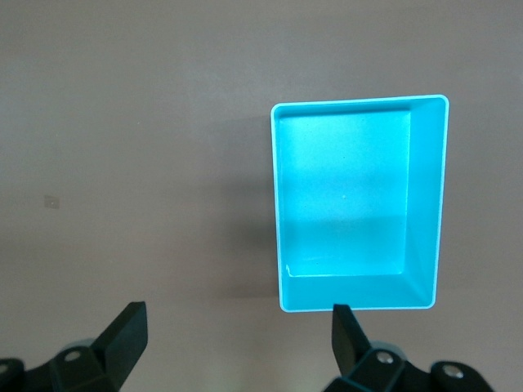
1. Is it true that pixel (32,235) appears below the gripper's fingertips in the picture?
no
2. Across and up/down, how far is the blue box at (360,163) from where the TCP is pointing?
7.2 in right, then 2.9 in up
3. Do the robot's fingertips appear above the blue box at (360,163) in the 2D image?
no
